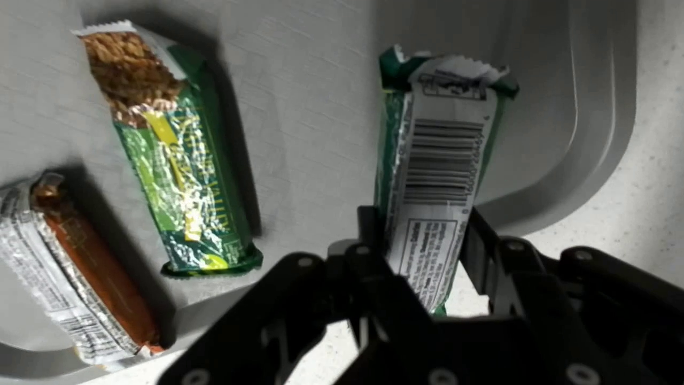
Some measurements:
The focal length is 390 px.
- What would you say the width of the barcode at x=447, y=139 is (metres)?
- About 0.024 metres.
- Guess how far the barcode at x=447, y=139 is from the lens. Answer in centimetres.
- About 13.0 centimetres.
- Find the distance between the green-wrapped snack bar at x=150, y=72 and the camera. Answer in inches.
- About 6.3 inches.
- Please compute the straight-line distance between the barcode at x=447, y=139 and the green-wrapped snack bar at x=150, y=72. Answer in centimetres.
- About 12.2 centimetres.
